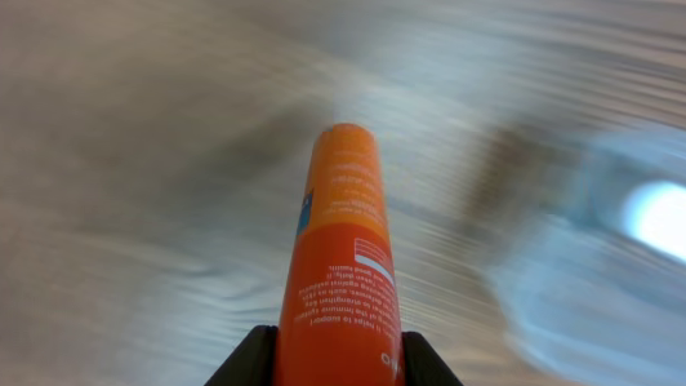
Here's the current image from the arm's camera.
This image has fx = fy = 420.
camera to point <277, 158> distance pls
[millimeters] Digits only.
276

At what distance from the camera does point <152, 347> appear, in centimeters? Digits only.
30.5

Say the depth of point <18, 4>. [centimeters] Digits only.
24.5

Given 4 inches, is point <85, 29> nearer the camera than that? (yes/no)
No.

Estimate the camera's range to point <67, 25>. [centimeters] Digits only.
24.9

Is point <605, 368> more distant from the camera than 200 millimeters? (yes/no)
Yes.

